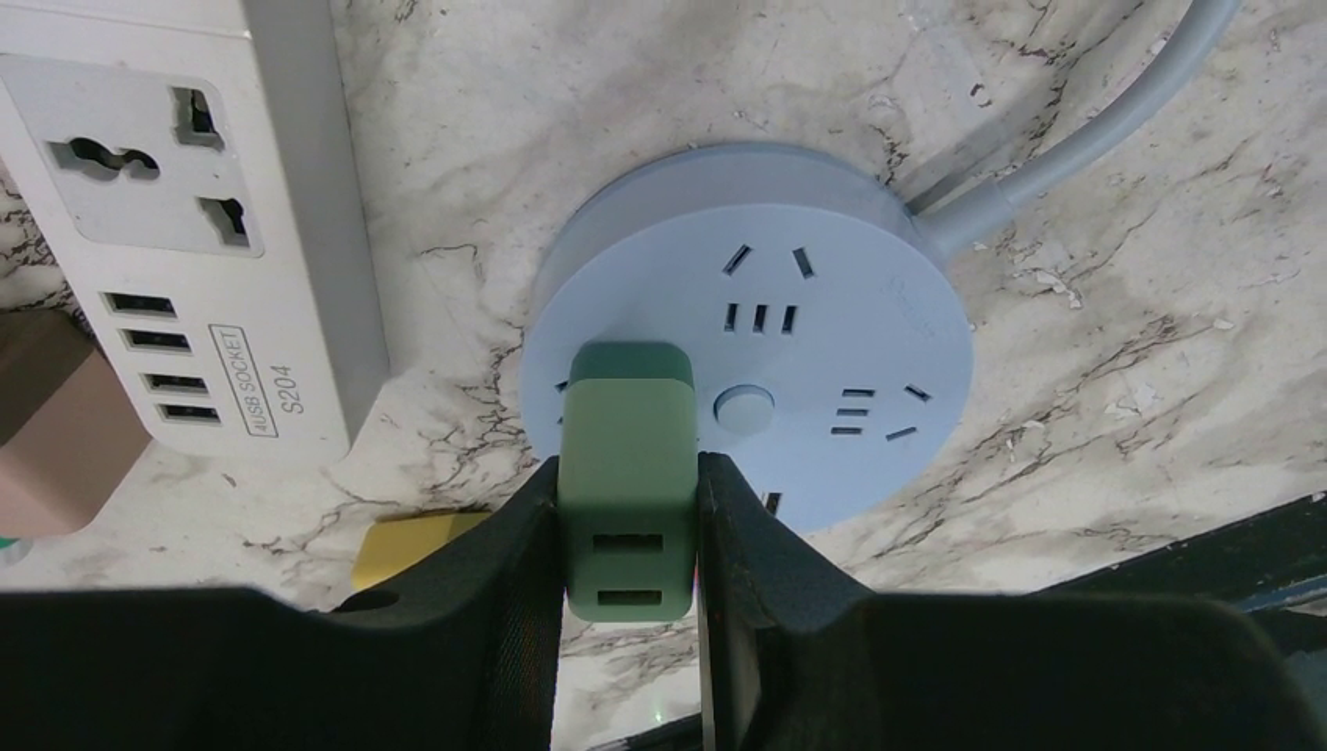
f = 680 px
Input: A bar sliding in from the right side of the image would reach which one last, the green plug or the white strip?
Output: The white strip.
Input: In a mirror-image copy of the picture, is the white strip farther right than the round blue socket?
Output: Yes.
